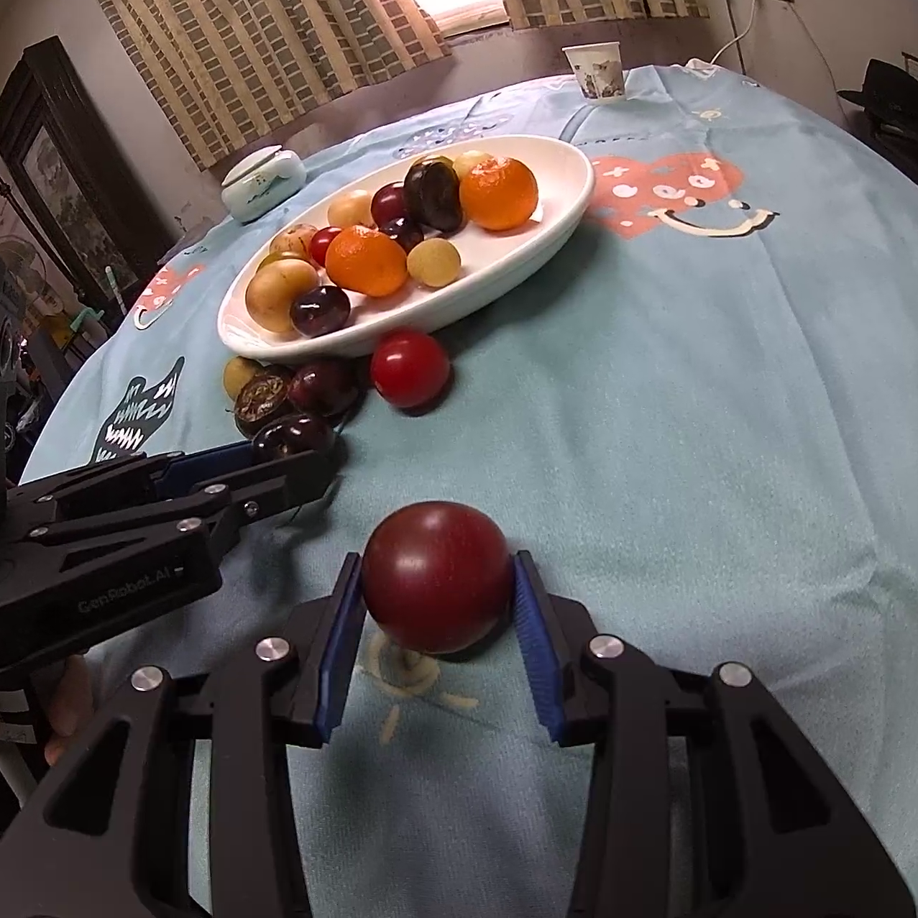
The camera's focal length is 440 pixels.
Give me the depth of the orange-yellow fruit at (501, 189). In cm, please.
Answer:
20.9
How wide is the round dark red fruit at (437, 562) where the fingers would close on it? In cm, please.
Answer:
3.8
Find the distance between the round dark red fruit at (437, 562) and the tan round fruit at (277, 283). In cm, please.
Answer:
18.9
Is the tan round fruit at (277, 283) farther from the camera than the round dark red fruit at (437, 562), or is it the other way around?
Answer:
tan round fruit
